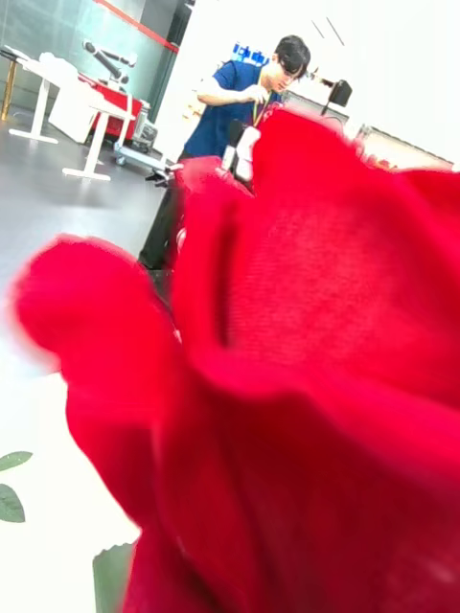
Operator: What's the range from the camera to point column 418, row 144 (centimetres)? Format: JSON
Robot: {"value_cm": 442.7}
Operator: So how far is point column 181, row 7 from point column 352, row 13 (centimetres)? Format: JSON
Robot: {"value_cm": 217.1}
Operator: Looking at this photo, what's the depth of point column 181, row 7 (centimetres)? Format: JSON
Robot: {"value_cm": 484.7}
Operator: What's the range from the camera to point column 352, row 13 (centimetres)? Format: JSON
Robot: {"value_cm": 435.8}
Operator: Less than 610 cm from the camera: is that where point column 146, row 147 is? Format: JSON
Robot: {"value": true}
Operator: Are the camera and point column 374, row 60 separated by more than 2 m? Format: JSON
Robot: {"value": true}
